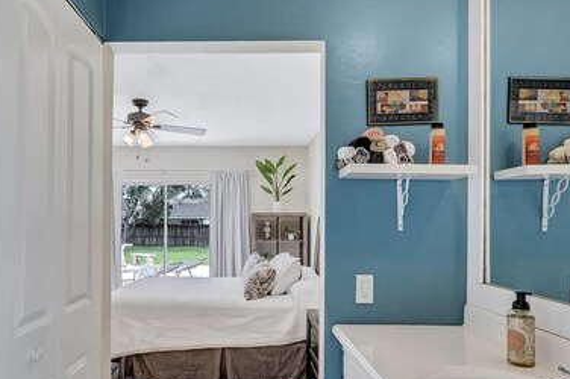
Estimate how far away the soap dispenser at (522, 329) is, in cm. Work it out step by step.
Edge pixels: (520, 290), (520, 367)
Real span ≈ 23.1 cm
Apparent span = 367 - 290 = 77 px
Focal length ≈ 420 px
Depth = focal length × real span / apparent span = 420 × 23.1 / 77 = 126.0 cm
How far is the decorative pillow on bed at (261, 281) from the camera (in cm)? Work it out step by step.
Edge pixels: (261, 264), (261, 298)
Real span ≈ 29.6 cm
Apparent span = 298 - 264 = 34 px
Depth = focal length × real span / apparent span = 420 × 29.6 / 34 = 365.6 cm
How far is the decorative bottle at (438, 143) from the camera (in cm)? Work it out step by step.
Edge pixels: (438, 122), (437, 164)
Real span ≈ 16.9 cm
Apparent span = √((438 - 437)² + (164 - 122)²) = 42 px
Depth = focal length × real span / apparent span = 420 × 16.9 / 42 = 169.0 cm
